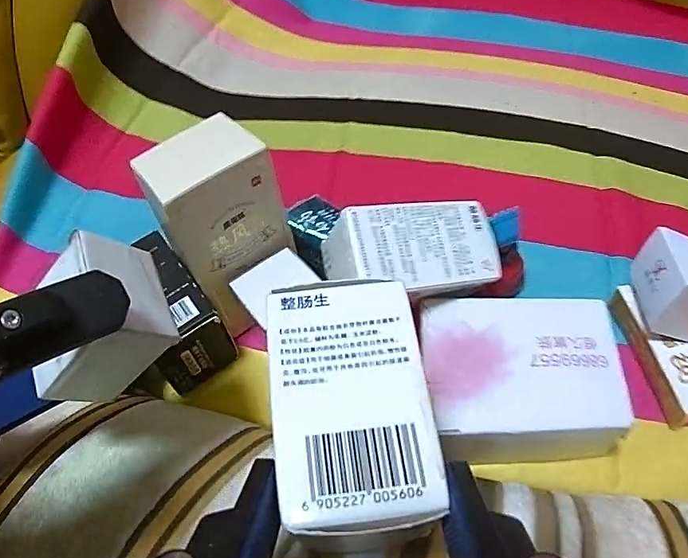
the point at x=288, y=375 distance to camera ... 119 millimetres.
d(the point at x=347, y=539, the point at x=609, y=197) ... 291 millimetres.
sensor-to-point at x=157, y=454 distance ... 165 millimetres.
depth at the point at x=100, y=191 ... 364 millimetres.
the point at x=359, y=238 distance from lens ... 200 millimetres.
